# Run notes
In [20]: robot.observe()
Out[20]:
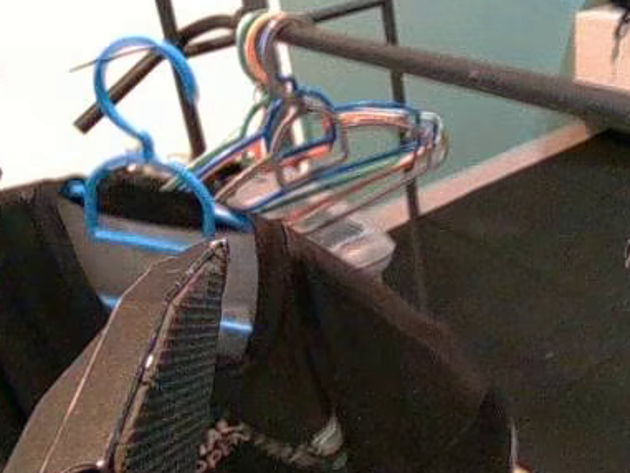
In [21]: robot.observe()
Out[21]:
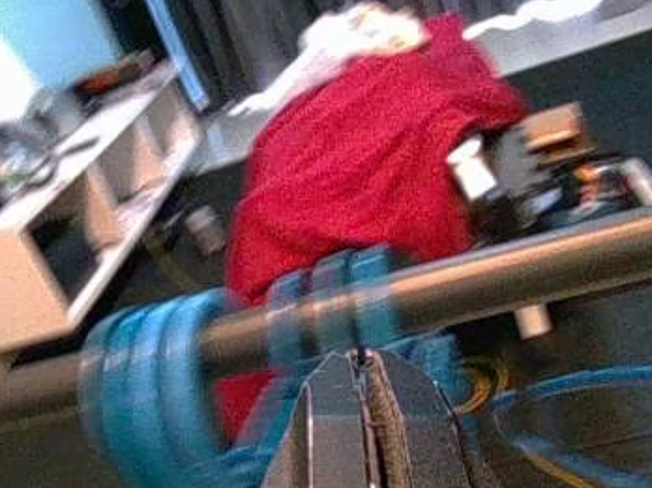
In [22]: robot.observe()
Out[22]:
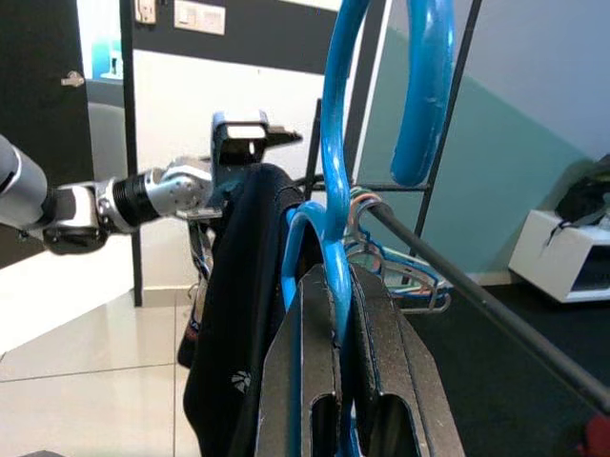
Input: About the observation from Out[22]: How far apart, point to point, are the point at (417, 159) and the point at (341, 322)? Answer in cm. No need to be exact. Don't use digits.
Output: four centimetres
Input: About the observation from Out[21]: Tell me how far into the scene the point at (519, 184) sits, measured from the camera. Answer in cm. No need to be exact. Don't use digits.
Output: one hundred nineteen centimetres
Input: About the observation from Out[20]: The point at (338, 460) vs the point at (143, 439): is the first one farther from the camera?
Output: yes
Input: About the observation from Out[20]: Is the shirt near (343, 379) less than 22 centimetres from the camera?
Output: no
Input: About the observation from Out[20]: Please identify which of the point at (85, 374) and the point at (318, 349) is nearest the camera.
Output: the point at (85, 374)
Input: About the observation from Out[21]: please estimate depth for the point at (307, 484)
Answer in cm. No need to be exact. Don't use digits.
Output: eight centimetres
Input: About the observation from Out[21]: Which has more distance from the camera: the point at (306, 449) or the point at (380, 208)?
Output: the point at (380, 208)
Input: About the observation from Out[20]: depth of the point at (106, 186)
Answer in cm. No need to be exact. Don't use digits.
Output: forty-one centimetres
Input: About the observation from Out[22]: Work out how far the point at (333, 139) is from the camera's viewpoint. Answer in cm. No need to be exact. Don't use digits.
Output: nine centimetres
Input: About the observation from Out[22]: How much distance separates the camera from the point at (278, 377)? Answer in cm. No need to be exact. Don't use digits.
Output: seven centimetres
